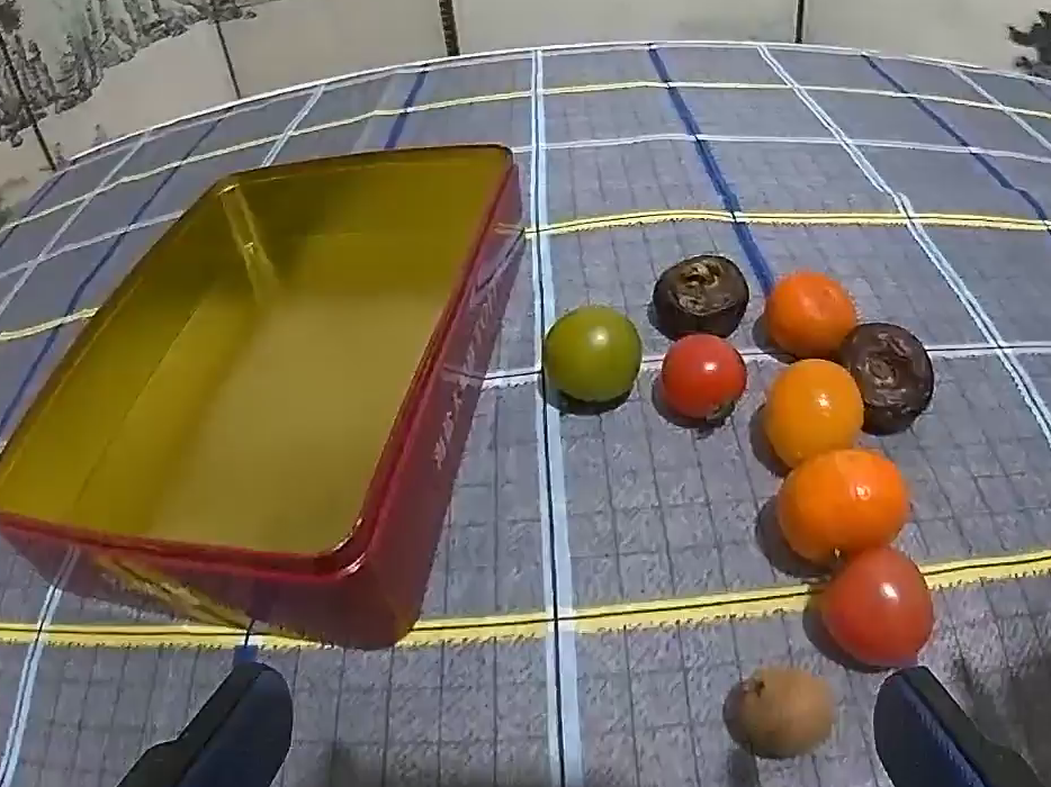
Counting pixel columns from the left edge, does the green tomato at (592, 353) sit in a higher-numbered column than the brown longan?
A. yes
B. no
B
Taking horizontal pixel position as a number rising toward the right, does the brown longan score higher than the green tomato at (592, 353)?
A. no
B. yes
B
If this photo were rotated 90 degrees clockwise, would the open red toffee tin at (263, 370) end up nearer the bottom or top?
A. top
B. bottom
A
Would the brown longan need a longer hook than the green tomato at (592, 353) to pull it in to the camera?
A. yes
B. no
B
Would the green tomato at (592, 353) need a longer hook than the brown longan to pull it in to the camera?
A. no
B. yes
B
